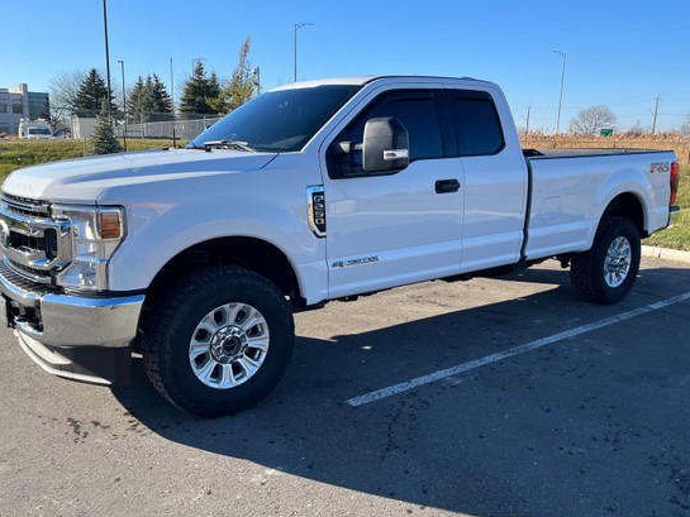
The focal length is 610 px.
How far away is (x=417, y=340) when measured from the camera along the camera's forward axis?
519 centimetres

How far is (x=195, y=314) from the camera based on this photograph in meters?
3.48

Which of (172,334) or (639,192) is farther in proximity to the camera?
(639,192)

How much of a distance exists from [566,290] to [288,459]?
15.6ft

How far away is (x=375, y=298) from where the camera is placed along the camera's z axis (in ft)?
21.7

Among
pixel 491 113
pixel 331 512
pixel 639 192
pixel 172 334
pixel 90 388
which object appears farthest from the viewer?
pixel 639 192

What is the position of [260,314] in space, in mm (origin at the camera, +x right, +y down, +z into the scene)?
(-526, 345, 3770)

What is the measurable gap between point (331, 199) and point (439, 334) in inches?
77.7

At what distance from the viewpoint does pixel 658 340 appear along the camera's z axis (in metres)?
5.25

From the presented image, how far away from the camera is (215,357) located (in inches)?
144

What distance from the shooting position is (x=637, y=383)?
170 inches

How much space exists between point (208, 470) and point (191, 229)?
131 centimetres

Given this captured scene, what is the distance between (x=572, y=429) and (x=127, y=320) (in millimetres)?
2632

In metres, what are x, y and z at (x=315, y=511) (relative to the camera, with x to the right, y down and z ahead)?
(-0.14, 1.17, 2.83)

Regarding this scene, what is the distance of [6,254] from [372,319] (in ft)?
10.5

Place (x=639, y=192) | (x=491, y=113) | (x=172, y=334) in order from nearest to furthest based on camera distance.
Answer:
(x=172, y=334)
(x=491, y=113)
(x=639, y=192)

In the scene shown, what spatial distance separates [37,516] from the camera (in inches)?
109

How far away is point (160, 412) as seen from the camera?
12.6ft

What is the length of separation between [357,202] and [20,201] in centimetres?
209

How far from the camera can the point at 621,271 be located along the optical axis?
638cm

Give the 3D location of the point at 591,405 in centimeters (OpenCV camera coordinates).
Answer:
(159, 95, 396)

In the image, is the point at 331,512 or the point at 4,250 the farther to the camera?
the point at 4,250
